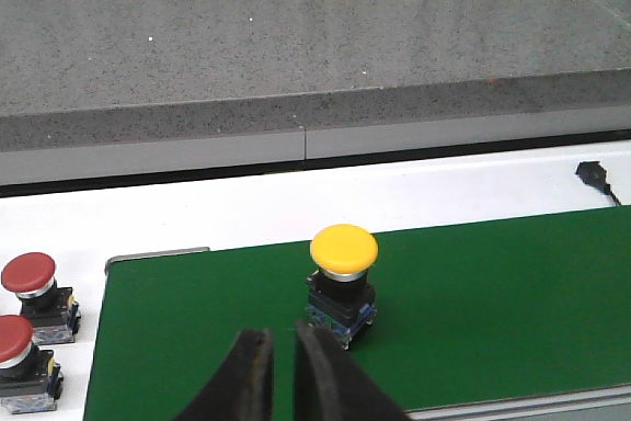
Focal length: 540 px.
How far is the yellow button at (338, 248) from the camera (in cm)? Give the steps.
Actual span ~ 3.8 cm
Edge pixels: (310, 248), (377, 248)
Span in the image = 377 - 310 = 67 px
Distance from the camera = focal length * actual span / span in the image = 540 * 3.8 / 67 = 30.6 cm
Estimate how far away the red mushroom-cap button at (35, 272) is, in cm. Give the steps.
Actual span ~ 3.7 cm
Edge pixels: (2, 272), (54, 272)
Span in the image = 54 - 2 = 52 px
Distance from the camera = focal length * actual span / span in the image = 540 * 3.7 / 52 = 38.4 cm
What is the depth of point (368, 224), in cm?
52.8
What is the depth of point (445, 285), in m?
0.377
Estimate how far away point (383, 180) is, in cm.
57.5
